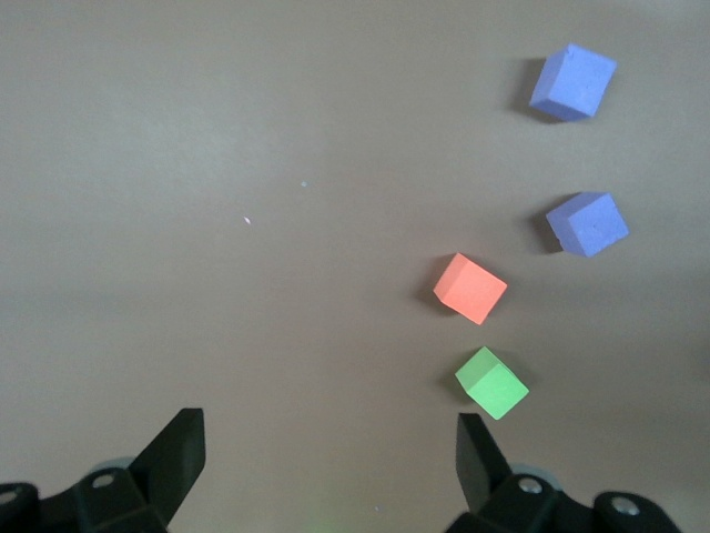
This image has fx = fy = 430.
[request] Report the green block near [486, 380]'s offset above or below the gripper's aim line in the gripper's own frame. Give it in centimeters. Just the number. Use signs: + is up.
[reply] -11.5
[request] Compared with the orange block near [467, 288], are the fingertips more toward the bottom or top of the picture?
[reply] bottom
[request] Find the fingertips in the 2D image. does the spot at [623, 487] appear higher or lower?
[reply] lower
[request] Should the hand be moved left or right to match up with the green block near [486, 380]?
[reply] right
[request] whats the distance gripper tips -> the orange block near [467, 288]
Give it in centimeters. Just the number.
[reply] 40.1
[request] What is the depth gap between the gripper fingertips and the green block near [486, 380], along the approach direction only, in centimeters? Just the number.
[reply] 38.8
